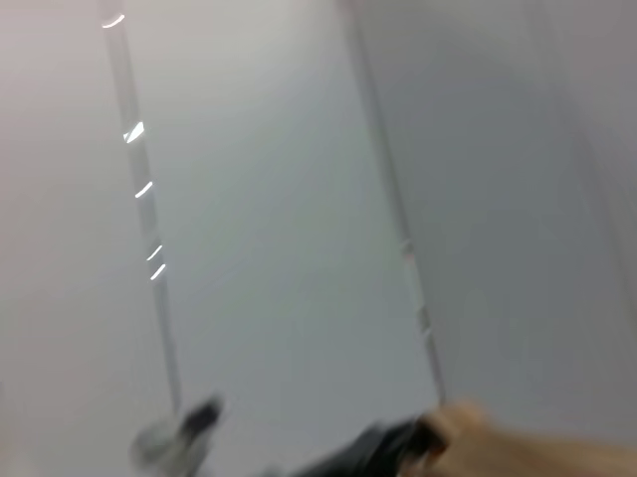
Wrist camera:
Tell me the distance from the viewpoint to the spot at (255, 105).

I'd say 38.1 inches.

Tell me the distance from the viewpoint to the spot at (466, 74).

I'd say 33.8 inches.

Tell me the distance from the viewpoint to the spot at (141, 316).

I'd say 33.4 inches.

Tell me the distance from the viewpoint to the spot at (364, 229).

I'd say 38.3 inches.

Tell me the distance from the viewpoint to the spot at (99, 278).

I'd say 33.2 inches.

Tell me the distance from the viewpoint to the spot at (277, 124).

I'd say 38.2 inches.

